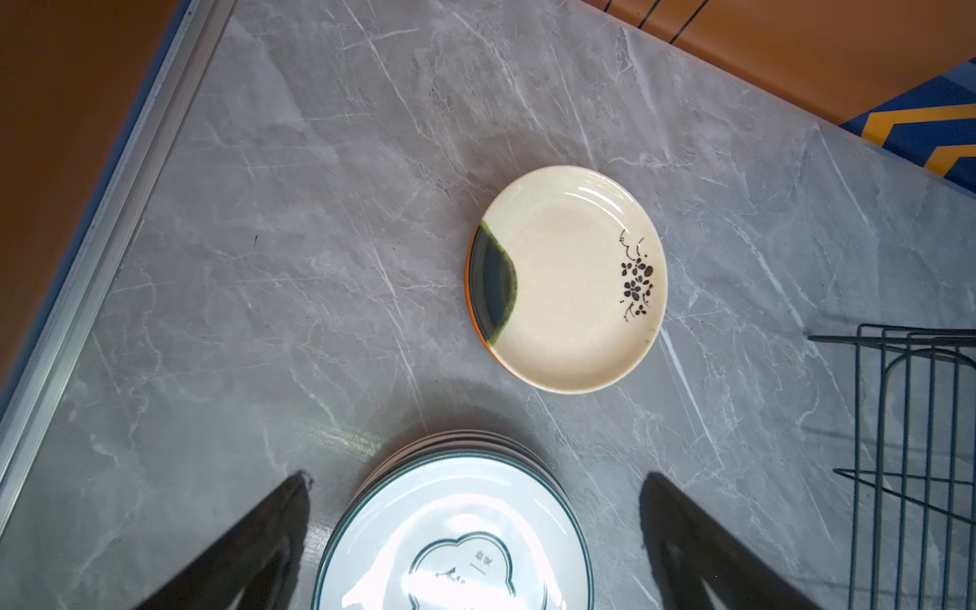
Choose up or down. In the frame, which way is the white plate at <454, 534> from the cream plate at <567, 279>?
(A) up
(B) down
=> (B) down
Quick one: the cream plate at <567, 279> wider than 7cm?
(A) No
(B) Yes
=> (B) Yes
